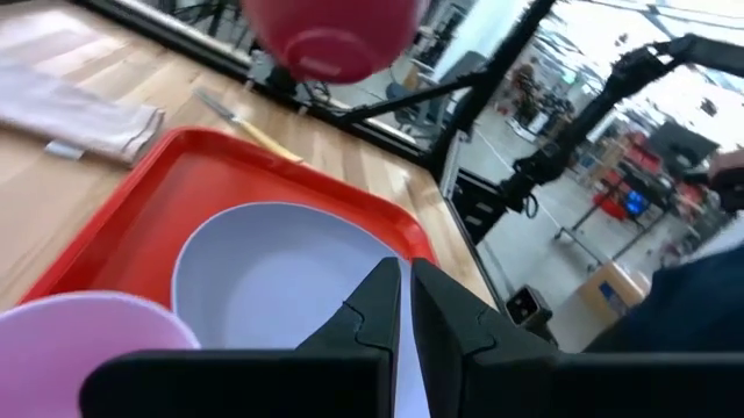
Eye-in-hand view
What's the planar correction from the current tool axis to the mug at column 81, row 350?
About 15 centimetres to the left and 6 centimetres down.
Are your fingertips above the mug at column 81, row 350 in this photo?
Yes.
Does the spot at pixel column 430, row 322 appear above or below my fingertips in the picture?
In the picture, the spot at pixel column 430, row 322 is below the fingertips.
